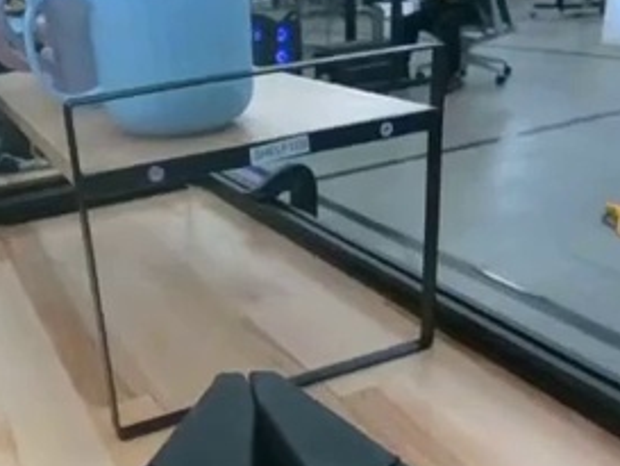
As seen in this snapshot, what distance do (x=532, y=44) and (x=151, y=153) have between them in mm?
5656

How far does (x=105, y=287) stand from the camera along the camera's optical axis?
56.6 centimetres

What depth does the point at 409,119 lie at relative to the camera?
421 millimetres

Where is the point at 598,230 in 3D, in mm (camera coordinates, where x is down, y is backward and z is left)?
(-3, -3055, -1071)

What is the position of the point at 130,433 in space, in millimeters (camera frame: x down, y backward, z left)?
(109, -387, 97)

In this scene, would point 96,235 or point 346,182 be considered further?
point 346,182

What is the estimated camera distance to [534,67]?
17.656 feet

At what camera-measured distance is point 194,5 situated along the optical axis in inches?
14.14

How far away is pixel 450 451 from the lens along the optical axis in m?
0.382

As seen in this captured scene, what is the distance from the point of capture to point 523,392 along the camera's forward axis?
1.414 feet

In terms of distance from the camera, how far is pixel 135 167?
1.133 feet

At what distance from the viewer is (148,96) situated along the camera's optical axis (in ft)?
1.202

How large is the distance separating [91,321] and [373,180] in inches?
125.64

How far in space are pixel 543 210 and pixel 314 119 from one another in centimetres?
299.1

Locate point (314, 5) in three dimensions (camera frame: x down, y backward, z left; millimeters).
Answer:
(-1462, -4924, -3)

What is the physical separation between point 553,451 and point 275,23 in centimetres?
468.4

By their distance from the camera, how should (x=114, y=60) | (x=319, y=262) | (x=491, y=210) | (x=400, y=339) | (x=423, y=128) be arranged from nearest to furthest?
(x=114, y=60) → (x=423, y=128) → (x=400, y=339) → (x=319, y=262) → (x=491, y=210)

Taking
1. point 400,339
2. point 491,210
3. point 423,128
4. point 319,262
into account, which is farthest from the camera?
point 491,210

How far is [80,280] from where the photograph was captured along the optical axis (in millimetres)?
579

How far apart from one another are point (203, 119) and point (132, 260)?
0.269 meters

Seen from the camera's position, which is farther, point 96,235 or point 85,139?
point 96,235

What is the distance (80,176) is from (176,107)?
6.5cm

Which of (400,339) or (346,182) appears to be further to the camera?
(346,182)
